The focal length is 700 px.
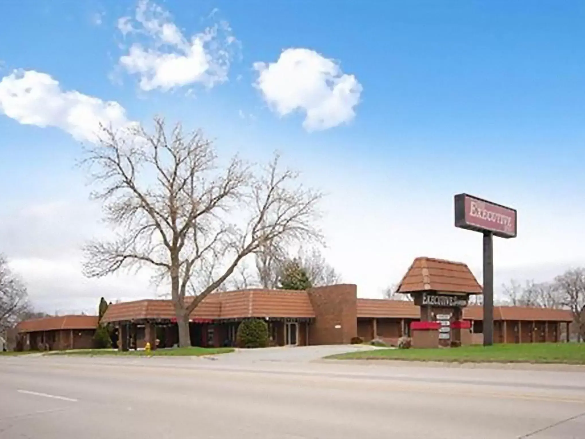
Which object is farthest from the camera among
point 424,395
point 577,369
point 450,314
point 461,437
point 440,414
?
point 450,314

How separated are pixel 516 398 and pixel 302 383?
5.56m

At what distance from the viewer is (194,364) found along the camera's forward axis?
95.2 feet

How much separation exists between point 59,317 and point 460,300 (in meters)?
44.9

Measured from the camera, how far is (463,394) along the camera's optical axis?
503 inches

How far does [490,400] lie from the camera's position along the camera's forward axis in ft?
38.8

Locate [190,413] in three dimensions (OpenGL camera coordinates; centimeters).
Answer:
(-172, -328, -1184)

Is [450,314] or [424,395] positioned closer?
[424,395]

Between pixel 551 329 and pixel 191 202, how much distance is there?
41.2 m

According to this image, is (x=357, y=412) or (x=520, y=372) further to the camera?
(x=520, y=372)

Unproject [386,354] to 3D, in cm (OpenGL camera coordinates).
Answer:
(351, -503, -2607)

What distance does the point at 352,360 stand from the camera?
2620 centimetres

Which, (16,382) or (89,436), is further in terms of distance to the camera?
(16,382)

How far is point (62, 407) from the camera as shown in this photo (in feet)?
43.8

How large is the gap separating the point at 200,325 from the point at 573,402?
44272 millimetres

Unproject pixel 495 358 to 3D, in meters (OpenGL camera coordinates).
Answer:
(6.22, -4.27, -21.43)

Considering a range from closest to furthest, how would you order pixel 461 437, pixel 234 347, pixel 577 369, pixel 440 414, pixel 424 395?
1. pixel 461 437
2. pixel 440 414
3. pixel 424 395
4. pixel 577 369
5. pixel 234 347

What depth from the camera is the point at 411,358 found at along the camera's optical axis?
23783 mm

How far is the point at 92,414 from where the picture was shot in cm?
1211

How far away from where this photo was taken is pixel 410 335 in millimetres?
51438

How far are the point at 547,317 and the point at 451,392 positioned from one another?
54.1 meters

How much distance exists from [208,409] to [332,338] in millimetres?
37979

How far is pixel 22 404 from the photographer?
14.1 m
